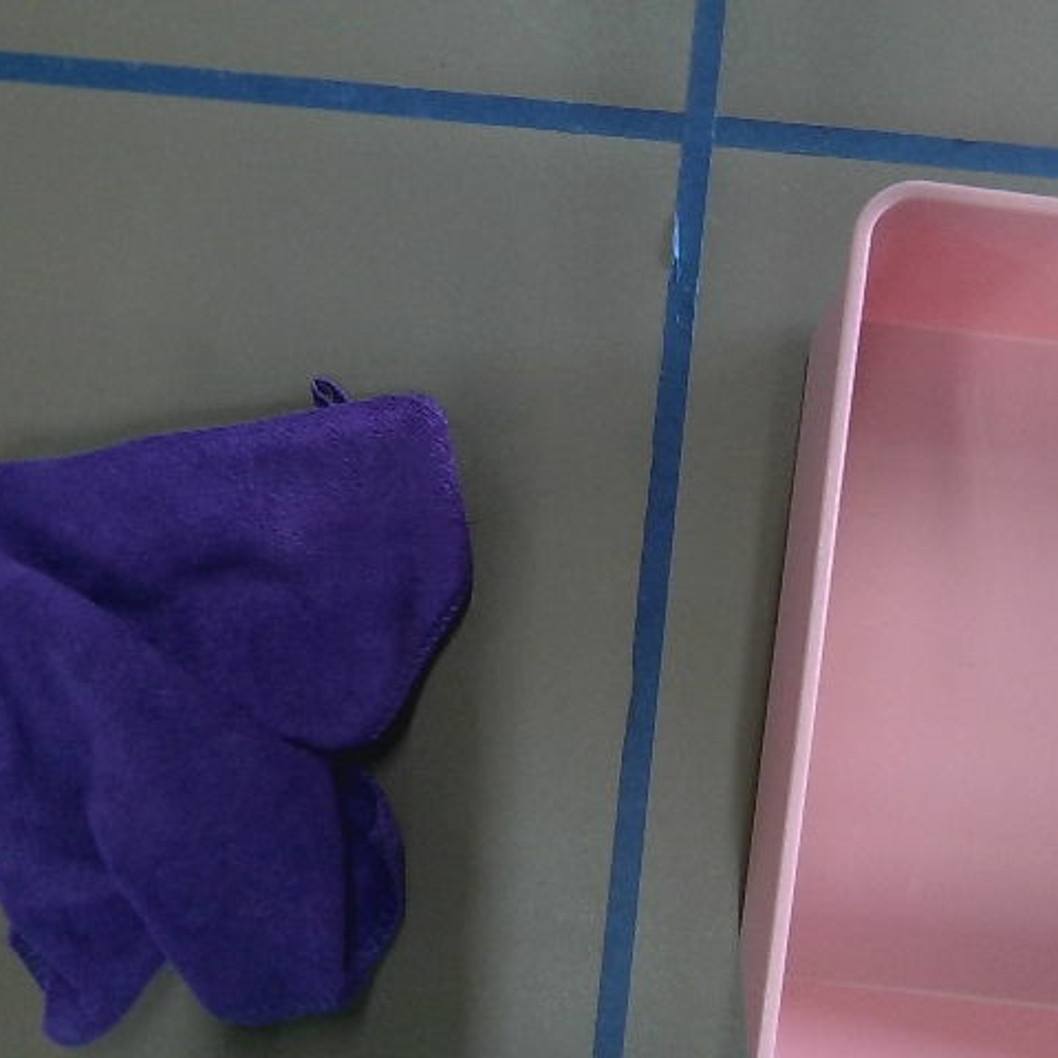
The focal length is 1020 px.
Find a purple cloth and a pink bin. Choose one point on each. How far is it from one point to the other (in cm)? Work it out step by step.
Purple cloth: at (170, 622), depth ≈ 32.6 cm
Pink bin: at (1043, 843), depth ≈ 34.0 cm
Offset in the image plane ≈ 29.5 cm
Depth offset = 34.0 − 32.6 = 1.4 cm
Total distance = √(offset in the image plane² + depth offset²) = √(29.5² + 1.4²) = 29.5 cm
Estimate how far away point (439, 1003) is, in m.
0.343
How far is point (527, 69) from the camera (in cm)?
34.3
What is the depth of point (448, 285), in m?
0.343
